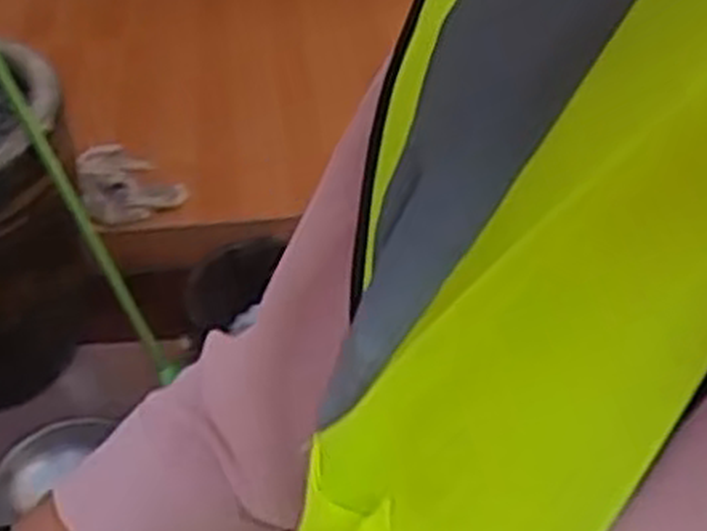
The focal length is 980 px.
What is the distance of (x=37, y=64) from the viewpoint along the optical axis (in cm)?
162.3

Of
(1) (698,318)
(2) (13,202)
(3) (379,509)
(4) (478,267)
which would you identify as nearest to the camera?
(1) (698,318)

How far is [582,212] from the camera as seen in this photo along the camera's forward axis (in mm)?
215

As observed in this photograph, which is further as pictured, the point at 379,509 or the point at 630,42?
the point at 379,509

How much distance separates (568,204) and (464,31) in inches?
2.26

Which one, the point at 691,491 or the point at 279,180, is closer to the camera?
the point at 691,491

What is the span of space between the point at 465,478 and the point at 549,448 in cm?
3.3

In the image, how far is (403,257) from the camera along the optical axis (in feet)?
0.89

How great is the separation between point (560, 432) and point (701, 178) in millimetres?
63

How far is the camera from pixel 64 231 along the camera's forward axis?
1.62m

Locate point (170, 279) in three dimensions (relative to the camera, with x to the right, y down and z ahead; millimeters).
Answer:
(-394, 31, 2095)

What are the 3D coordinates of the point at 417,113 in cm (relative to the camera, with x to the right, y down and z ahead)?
(1.7, -4.0, 25.9)

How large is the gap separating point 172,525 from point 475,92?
0.891 ft

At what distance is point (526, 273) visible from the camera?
0.23 metres

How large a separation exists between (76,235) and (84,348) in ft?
1.26

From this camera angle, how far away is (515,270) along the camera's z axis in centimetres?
23.1

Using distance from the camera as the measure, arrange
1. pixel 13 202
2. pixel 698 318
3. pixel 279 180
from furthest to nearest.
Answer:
pixel 279 180
pixel 13 202
pixel 698 318

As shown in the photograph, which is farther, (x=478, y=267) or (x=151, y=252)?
(x=151, y=252)

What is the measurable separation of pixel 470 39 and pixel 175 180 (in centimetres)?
201.4

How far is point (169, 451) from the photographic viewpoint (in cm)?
44.1

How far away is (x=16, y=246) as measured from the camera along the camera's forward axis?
4.979 ft

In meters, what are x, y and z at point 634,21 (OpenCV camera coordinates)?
(0.058, -0.051, 0.207)

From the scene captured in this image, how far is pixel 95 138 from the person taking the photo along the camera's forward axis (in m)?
2.72
